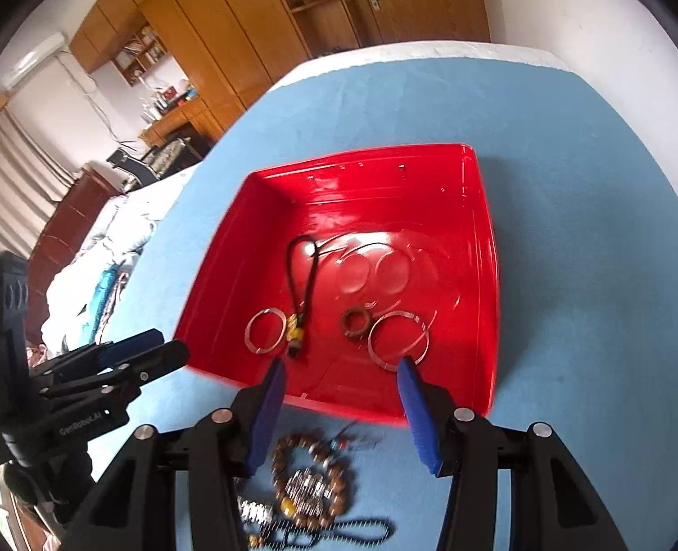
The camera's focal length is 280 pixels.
what is distance between the red tray at (225, 273) and the silver watch at (308, 487)

roughly 211 mm

Checking: how far is the red tray at (225, 273) from my camera right now?

About 262 mm from the camera.

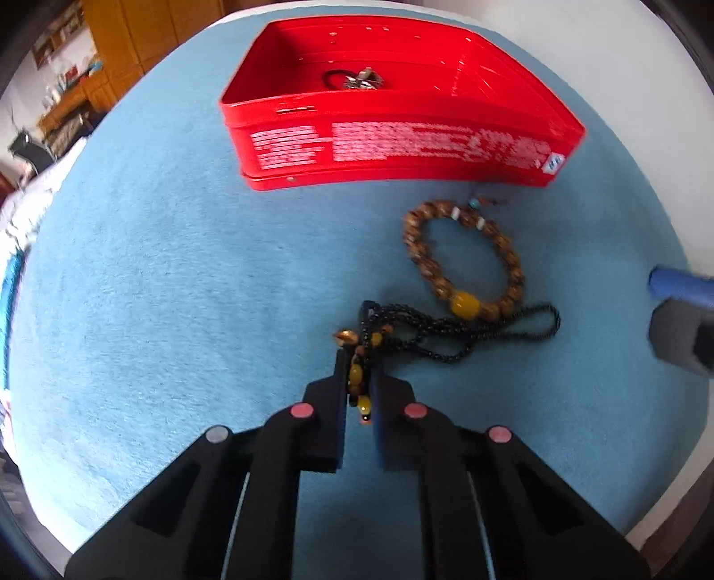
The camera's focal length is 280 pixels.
what is distance between the spot at pixel (184, 144) and the spot at pixel (317, 278)

roughly 180 mm

Checking: how far is the spot at pixel (317, 278) from my camera right now?

About 135 mm from the camera.

